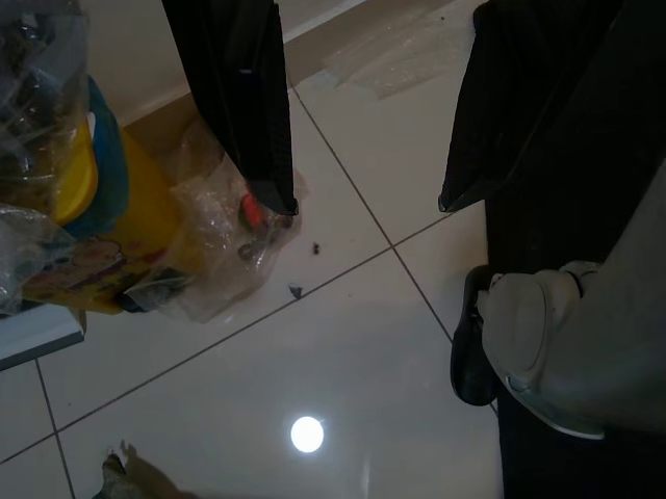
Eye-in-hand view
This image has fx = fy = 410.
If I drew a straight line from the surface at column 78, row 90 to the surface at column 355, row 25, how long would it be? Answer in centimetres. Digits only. 45.1
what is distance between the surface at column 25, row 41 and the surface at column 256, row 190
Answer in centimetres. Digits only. 33.3
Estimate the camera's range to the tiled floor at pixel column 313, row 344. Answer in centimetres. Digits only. 57.5
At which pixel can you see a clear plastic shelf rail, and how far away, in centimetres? Not found.
